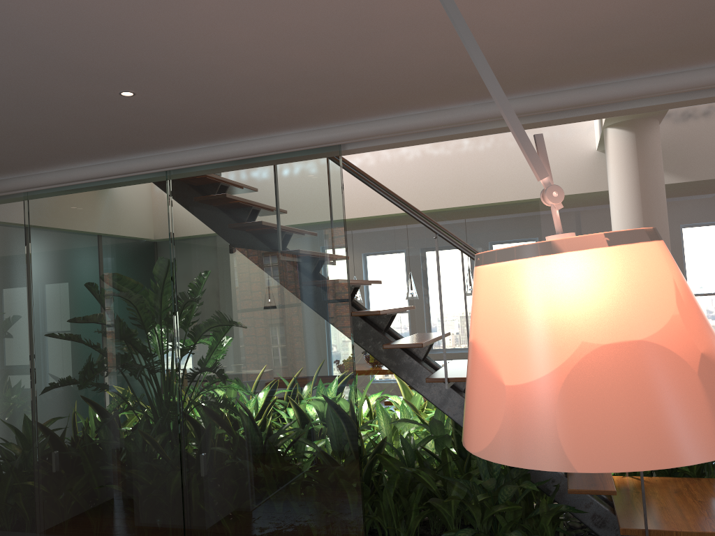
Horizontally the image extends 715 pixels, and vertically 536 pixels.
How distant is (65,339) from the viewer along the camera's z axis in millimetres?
3264

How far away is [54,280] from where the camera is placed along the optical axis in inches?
130

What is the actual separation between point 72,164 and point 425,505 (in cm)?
248

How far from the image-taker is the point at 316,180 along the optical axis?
2845 millimetres

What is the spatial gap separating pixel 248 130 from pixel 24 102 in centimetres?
87

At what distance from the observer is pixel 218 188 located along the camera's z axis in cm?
300

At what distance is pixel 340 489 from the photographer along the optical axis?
2766mm

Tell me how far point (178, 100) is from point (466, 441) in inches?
74.3

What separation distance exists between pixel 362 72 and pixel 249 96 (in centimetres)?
45

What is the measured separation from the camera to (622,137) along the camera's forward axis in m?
3.85

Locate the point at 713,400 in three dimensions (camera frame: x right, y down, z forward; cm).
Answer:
(36, 13, 63)

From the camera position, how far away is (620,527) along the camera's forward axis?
104 inches

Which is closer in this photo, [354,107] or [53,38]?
[53,38]

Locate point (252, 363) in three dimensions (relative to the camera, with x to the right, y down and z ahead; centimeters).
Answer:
(-50, 45, 292)

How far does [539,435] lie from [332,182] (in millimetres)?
2261

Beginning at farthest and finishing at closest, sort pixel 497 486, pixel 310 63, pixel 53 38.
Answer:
1. pixel 497 486
2. pixel 310 63
3. pixel 53 38

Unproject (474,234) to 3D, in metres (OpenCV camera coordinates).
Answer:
(0.96, -0.27, 5.07)

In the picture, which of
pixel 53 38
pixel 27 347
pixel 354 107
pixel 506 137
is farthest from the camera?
pixel 506 137

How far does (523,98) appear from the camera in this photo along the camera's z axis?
247cm

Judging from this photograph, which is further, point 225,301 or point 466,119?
point 225,301

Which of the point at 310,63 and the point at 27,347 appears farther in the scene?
the point at 27,347

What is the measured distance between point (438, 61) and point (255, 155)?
3.75 feet

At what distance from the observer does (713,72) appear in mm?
2260
